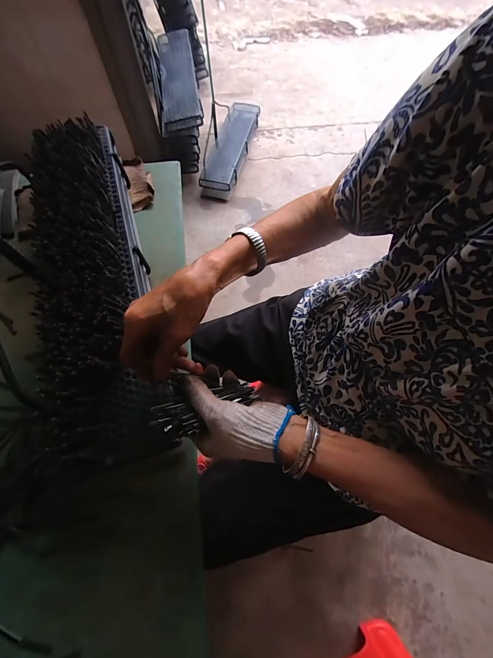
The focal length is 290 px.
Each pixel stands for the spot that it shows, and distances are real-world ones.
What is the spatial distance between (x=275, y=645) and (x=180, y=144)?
1804 mm

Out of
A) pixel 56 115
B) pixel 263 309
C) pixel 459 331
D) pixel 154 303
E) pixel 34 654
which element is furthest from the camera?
pixel 56 115

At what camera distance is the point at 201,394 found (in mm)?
306

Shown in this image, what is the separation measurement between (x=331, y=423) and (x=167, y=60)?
1.751 metres

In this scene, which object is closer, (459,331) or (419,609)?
(459,331)

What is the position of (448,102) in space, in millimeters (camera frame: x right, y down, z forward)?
(126, -140, 180)

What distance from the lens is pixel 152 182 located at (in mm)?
606

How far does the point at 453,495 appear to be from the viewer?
0.869ft

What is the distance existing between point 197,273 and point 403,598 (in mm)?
1061

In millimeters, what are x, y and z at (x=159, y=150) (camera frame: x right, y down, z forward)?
(-398, -820, 1330)

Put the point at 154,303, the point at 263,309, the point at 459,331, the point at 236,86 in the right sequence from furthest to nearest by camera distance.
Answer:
the point at 236,86 → the point at 263,309 → the point at 154,303 → the point at 459,331

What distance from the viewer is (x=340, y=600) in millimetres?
801

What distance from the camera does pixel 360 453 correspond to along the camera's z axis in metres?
0.286

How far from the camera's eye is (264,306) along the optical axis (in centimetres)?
56.6

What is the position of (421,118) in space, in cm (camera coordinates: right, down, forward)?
(12.1, -14.4, 19.9)

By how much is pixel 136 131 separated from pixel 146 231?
3.182 ft

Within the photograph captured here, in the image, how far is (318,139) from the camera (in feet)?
5.169

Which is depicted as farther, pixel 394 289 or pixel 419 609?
pixel 419 609

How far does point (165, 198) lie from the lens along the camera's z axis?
1.997 feet

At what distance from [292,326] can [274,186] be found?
1.175m

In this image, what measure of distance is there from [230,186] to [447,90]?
1320mm

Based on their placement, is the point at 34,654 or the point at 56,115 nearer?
the point at 34,654

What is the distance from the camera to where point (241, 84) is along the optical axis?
78.78 inches
